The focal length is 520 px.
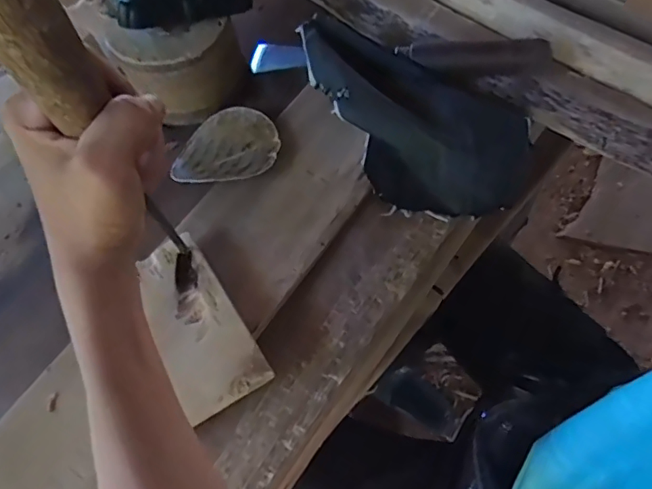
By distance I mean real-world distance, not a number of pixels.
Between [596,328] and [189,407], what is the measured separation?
0.423 metres

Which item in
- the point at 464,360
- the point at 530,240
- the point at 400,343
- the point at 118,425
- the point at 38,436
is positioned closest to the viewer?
the point at 118,425

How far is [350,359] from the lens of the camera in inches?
14.44

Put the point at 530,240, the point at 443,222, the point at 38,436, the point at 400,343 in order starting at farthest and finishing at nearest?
the point at 530,240 > the point at 400,343 > the point at 443,222 > the point at 38,436

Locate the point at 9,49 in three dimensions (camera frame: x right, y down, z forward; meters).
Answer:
(-0.105, -0.065, 0.176)

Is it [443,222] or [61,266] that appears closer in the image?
[61,266]

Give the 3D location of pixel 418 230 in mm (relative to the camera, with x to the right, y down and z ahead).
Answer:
(73, -11, 405)

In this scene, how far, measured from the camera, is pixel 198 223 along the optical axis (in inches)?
15.71

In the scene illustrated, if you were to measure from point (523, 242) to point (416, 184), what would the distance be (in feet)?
2.735

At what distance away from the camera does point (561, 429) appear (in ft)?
1.021

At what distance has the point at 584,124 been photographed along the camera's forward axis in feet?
1.380

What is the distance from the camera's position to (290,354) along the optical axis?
370mm

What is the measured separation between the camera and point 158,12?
408 millimetres

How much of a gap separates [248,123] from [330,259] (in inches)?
5.58

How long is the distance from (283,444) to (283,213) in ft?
0.546

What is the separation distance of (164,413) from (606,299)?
1116 millimetres

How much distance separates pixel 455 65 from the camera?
43.2 cm

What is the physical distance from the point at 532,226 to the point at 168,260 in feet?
3.298

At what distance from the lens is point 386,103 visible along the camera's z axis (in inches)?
15.95

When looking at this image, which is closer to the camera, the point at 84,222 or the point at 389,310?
the point at 84,222

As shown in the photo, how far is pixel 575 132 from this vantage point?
0.426 metres

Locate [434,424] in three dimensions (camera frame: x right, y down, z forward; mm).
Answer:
(219, 361, 1042)
